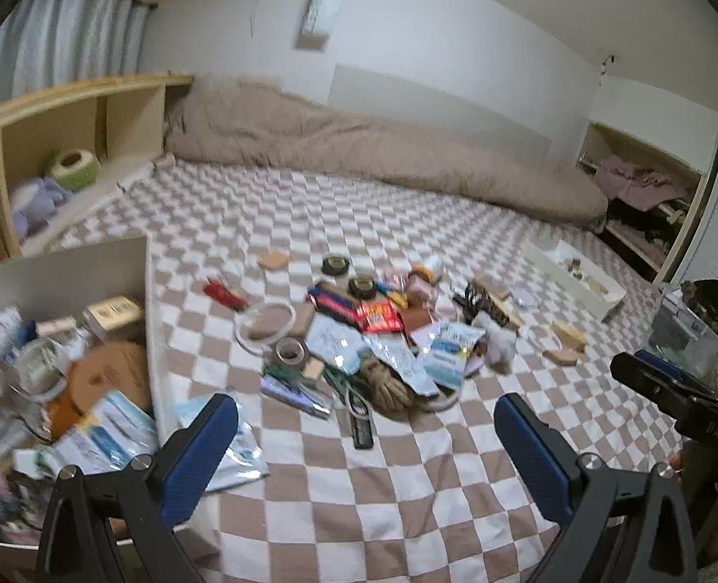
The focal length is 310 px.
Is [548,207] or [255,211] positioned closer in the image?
[255,211]

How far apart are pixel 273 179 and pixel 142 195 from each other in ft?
1.265

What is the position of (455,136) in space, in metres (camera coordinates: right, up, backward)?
(0.403, 0.661, -1.140)

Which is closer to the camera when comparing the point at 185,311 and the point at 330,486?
the point at 330,486

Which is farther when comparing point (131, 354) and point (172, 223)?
point (172, 223)

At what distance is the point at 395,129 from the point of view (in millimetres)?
1064

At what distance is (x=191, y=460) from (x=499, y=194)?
1.231m

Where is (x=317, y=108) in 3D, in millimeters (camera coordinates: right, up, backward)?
(-156, 680, -989)

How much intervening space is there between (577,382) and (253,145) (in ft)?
3.440

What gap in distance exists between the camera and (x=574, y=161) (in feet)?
4.458

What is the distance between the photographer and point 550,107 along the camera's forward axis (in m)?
1.167

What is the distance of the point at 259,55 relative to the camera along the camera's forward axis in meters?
0.929

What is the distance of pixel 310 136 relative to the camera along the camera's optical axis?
0.952m

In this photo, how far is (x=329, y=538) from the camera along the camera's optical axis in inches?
7.47

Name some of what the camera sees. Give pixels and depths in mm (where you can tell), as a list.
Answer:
- dark slim remote-like stick [360, 423]: 295 mm
- white container [70, 272]
- checked bedspread [367, 515]: 213 mm

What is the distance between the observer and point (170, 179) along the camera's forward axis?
69.5 cm

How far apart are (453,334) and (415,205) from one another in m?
0.603

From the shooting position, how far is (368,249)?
62.3cm
